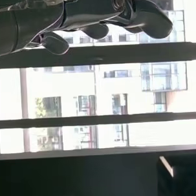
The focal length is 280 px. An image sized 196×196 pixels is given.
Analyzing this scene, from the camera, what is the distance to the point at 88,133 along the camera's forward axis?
200.0 centimetres

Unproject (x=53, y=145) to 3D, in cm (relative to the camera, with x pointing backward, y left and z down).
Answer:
(-201.8, 31.9, 34.3)

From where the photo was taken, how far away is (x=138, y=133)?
1.986 meters

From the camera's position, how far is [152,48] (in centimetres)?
196.4

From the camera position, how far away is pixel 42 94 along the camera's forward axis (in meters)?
2.038

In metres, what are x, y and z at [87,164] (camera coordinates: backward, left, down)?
(-0.305, 0.011, 0.073)

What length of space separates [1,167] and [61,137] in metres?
1.724

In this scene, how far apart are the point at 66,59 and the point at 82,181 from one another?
5.737 feet

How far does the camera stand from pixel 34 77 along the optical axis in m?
2.045

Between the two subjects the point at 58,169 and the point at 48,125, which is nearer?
the point at 58,169

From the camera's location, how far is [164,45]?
77.12 inches

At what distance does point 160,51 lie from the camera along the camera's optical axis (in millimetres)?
1960

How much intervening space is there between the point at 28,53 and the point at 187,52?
1.123 metres

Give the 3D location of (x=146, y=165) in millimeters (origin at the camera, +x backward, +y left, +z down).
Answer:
(-305, -53, 75)

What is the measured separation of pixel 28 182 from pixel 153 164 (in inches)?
5.50

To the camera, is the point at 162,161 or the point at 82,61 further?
the point at 82,61

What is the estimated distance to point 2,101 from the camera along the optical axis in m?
2.022

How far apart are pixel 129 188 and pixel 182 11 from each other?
1.902 metres

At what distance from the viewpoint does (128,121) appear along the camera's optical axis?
1967 mm

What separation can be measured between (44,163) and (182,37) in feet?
6.116

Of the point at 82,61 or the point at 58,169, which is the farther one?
the point at 82,61
